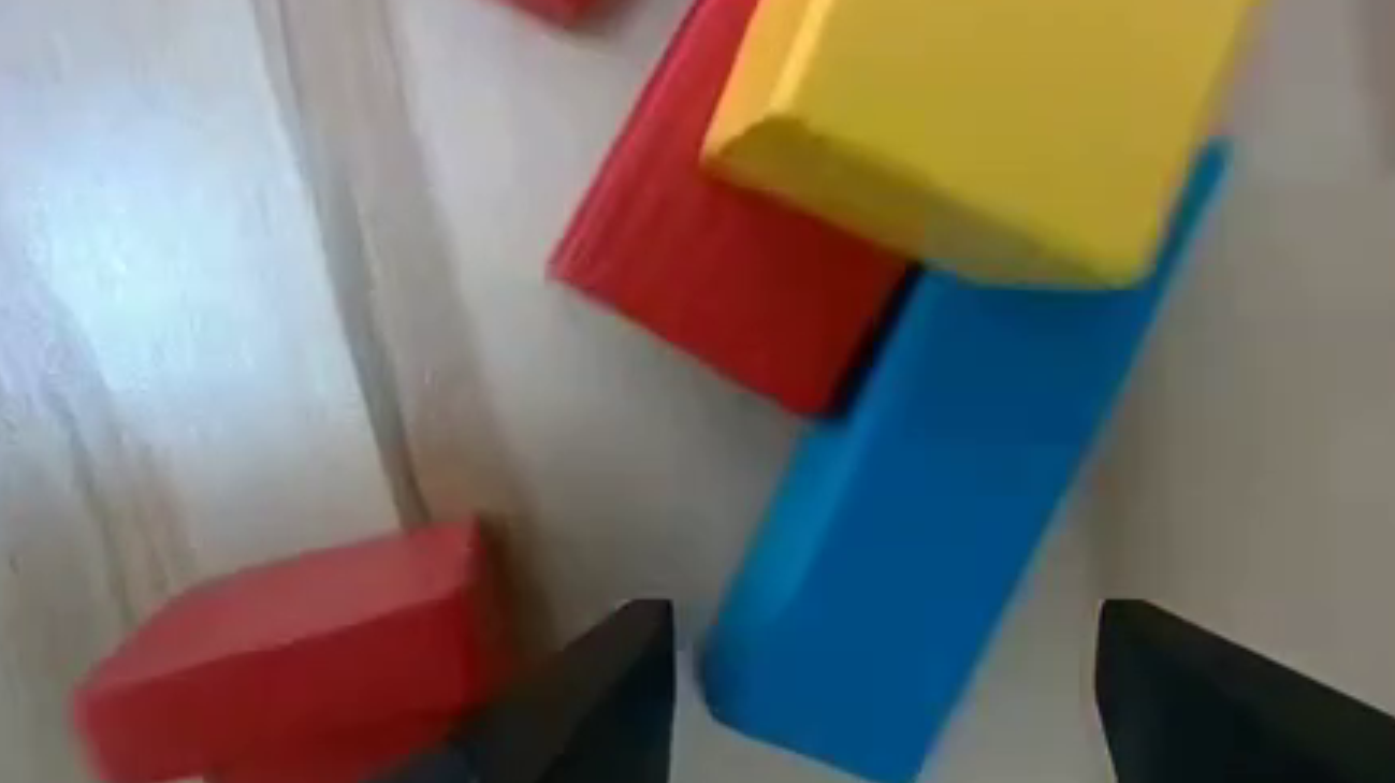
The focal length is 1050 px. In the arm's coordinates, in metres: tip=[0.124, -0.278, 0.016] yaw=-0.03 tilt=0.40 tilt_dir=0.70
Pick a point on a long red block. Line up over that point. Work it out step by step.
Long red block: at (720, 217)
Going straight down, the gripper lands at: (876, 649)
Offset right in the image ≈ -0.019 m
Offset up in the image ≈ 0.042 m
Image right, in the arm's axes = (cos(yaw), sin(yaw)) = (cos(-0.03), sin(-0.03)) = (1.000, -0.030)
Image up, in the arm's axes = (-sin(yaw), cos(yaw)) = (0.030, 1.000)
Move = offset right * image right + offset up * image up = -0.019 * (1.000, -0.030) + 0.042 * (0.030, 1.000) = (-0.018, 0.043) m
New position = tip + move = (0.124, -0.278) + (-0.018, 0.043) = (0.106, -0.235) m
Distance to move = sqrt((-0.018)^2 + 0.043^2) = 0.047 m
Lined up before the move (within 0.02 m)? 0.047 >= 0.02, so no
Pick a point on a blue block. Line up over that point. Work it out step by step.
Blue block: at (948, 507)
Going straight down, the gripper lands at: (876, 649)
Offset right in the image ≈ 0.002 m
Offset up in the image ≈ 0.017 m
Image right, in the arm's axes = (cos(yaw), sin(yaw)) = (cos(-0.03), sin(-0.03)) = (1.000, -0.030)
Image up, in the arm's axes = (-sin(yaw), cos(yaw)) = (0.030, 1.000)
Move = offset right * image right + offset up * image up = 0.002 * (1.000, -0.030) + 0.017 * (0.030, 1.000) = (0.003, 0.017) m
New position = tip + move = (0.124, -0.278) + (0.003, 0.017) = (0.127, -0.261) m
Distance to move = sqrt(0.003^2 + 0.017^2) = 0.017 m
Lined up before the move (within 0.02 m)? 0.017 < 0.02, so yes
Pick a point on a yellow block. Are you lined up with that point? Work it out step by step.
Yellow block: at (993, 56)
Going straight down, the gripper lands at: (876, 649)
Offset right in the image ≈ -0.008 m (measured in the arm's xy plane; from this camera angle, the point appears right of the landing spot)
Offset up in the image ≈ 0.049 m
Image right, in the arm's axes = (cos(yaw), sin(yaw)) = (cos(-0.03), sin(-0.03)) = (1.000, -0.030)
Image up, in the arm's axes = (-sin(yaw), cos(yaw)) = (0.030, 1.000)
Move = offset right * image right + offset up * image up = -0.008 * (1.000, -0.030) + 0.049 * (0.030, 1.000) = (-0.007, 0.049) m
New position = tip + move = (0.124, -0.278) + (-0.007, 0.049) = (0.117, -0.229) m
Distance to move = sqrt((-0.007)^2 + 0.049^2) = 0.049 m
Lined up (within 0.02 m)? 0.049 >= 0.02, so no
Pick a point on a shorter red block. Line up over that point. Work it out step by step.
Shorter red block: at (291, 668)
Going straight down, the gripper lands at: (876, 649)
Offset right in the image ≈ -0.054 m
Offset up in the image ≈ 0.007 m
Image right, in the arm's axes = (cos(yaw), sin(yaw)) = (cos(-0.03), sin(-0.03)) = (1.000, -0.030)
Image up, in the arm's axes = (-sin(yaw), cos(yaw)) = (0.030, 1.000)
Move = offset right * image right + offset up * image up = -0.054 * (1.000, -0.030) + 0.007 * (0.030, 1.000) = (-0.054, 0.009) m
New position = tip + move = (0.124, -0.278) + (-0.054, 0.009) = (0.070, -0.269) m
Distance to move = sqrt((-0.054)^2 + 0.009^2) = 0.055 m
Lined up before the move (within 0.02 m)? 0.055 >= 0.02, so no
